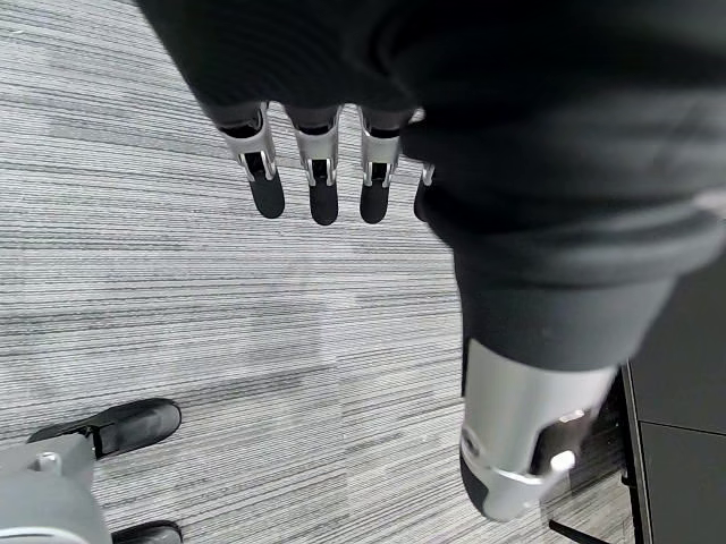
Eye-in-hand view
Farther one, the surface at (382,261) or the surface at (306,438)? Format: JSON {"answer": "surface at (382,261)"}
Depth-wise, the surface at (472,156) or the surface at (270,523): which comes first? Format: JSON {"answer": "surface at (472,156)"}
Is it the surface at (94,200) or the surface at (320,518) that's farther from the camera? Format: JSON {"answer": "surface at (320,518)"}
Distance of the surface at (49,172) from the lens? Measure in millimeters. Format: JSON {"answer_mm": 508}
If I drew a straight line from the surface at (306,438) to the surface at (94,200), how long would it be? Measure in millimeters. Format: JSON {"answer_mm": 515}
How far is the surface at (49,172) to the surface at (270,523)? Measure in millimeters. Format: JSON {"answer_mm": 641}
